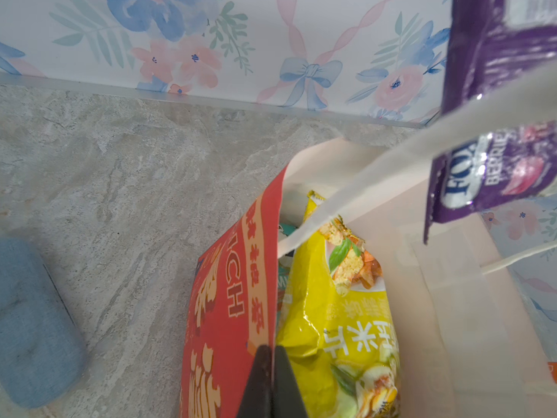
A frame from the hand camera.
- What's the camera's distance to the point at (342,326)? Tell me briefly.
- From the lens, the point at (342,326) is about 16 cm away.
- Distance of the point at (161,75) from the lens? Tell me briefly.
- The point at (161,75) is at a depth of 46 cm.
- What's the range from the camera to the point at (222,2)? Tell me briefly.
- The estimated depth of the point at (222,2) from the camera is 40 cm.
